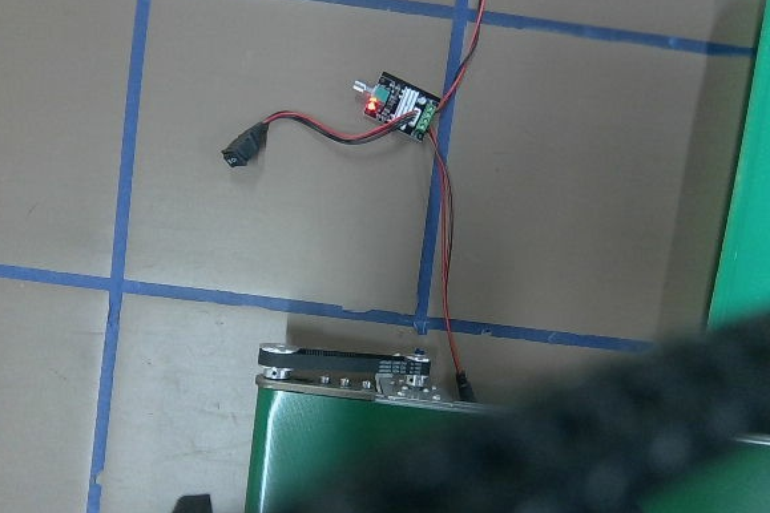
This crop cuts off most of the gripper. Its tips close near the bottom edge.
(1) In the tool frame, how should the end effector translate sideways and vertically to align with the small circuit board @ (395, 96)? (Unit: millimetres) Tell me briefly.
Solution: Shift 21 mm to the right and 163 mm up.
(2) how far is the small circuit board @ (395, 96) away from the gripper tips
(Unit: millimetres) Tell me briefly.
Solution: Approximately 364 mm.
